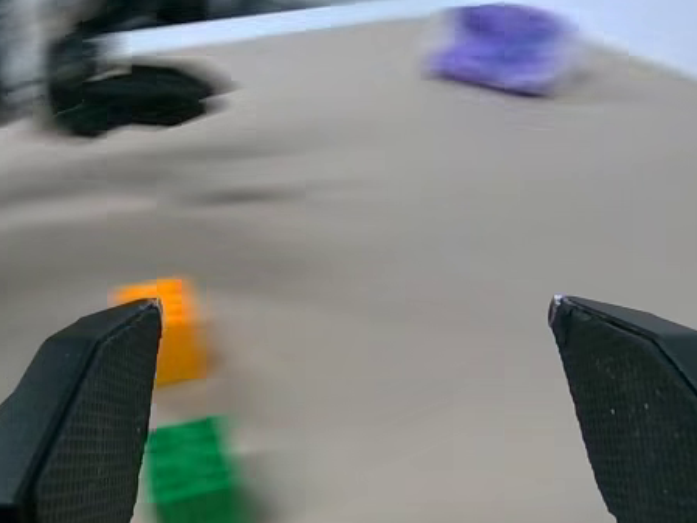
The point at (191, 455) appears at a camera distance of 19 cm.
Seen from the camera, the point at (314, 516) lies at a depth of 22 cm.
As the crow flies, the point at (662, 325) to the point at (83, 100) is 33 cm.
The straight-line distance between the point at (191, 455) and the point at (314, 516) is 6 cm.
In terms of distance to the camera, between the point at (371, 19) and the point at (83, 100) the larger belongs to the point at (371, 19).
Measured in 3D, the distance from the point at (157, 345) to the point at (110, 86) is 28 cm.
